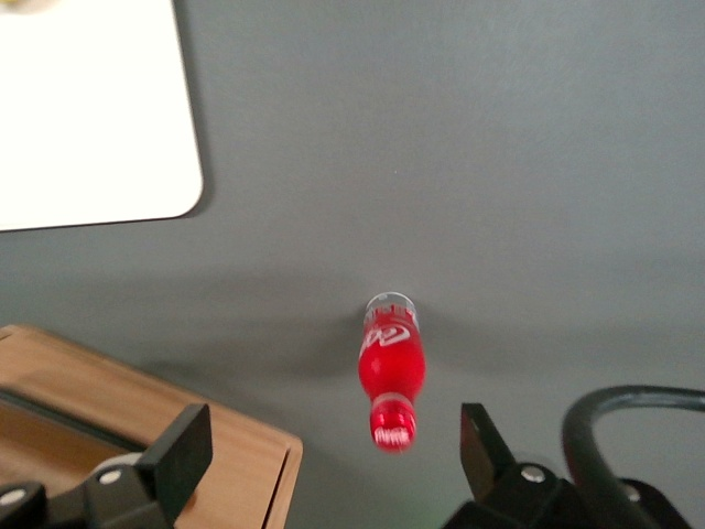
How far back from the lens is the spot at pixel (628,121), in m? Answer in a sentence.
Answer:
It's roughly 0.366 m from the lens.
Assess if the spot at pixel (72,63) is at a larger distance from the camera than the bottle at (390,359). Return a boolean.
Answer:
True
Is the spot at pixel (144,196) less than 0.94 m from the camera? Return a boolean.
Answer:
True
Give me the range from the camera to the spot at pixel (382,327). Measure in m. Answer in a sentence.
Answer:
Its depth is about 0.342 m.
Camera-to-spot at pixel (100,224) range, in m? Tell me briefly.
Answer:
About 0.408 m.
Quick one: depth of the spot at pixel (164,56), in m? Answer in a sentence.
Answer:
Its depth is about 0.366 m.
